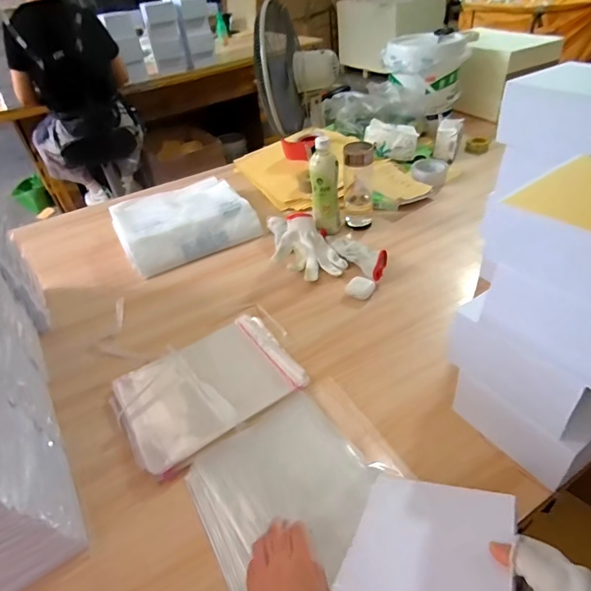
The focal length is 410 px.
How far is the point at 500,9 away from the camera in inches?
80.14

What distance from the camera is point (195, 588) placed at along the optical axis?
1.524 feet

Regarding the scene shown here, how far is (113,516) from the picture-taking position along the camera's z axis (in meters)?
0.520

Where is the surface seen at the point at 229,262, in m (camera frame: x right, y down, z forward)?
(-0.146, -0.074, 0.922)

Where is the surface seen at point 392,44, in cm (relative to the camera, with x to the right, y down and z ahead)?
(30.9, -80.1, 132.1)

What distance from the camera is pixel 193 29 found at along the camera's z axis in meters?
2.279

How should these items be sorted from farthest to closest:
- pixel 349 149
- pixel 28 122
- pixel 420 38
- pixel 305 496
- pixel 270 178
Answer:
1. pixel 28 122
2. pixel 420 38
3. pixel 270 178
4. pixel 349 149
5. pixel 305 496

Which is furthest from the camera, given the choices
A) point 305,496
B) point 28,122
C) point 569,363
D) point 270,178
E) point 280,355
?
point 28,122

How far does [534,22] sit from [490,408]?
2283 millimetres

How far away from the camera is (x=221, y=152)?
2537 millimetres

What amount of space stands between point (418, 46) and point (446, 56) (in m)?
0.091

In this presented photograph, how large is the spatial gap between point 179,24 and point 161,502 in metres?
2.499

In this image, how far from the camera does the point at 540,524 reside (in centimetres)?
85.0

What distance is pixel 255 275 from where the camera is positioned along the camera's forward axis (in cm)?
86.5

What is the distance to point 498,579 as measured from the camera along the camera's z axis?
0.357 m

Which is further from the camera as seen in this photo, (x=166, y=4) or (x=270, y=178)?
(x=166, y=4)

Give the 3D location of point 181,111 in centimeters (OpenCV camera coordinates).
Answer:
(-71.9, -115.7, 260.8)

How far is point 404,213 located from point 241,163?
1.939 ft

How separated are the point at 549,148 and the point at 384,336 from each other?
37.3 cm

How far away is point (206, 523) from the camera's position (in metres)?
0.499

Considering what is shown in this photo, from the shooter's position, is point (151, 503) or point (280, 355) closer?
point (151, 503)

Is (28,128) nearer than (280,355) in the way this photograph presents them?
No

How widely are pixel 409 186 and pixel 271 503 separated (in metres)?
0.821
